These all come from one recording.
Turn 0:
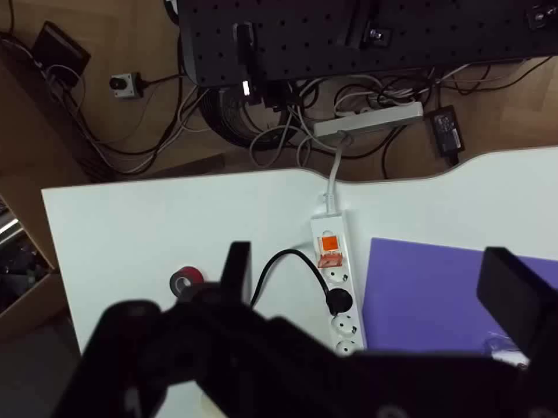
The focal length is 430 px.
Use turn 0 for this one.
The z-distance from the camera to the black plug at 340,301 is sixty-two centimetres.
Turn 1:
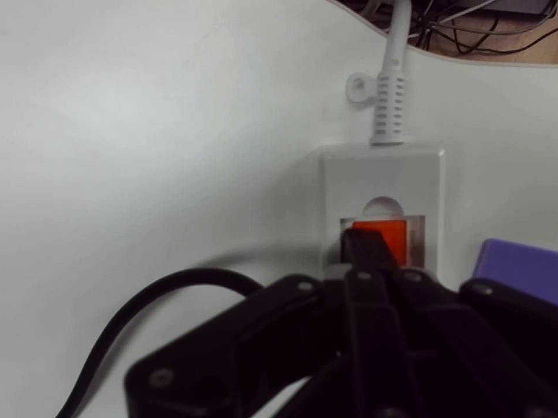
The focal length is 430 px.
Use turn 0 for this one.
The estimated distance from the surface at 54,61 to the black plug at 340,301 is one hundred thirty-five centimetres.
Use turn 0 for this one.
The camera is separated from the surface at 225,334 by ten centimetres.
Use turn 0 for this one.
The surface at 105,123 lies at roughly one hundred forty-nine centimetres from the camera.
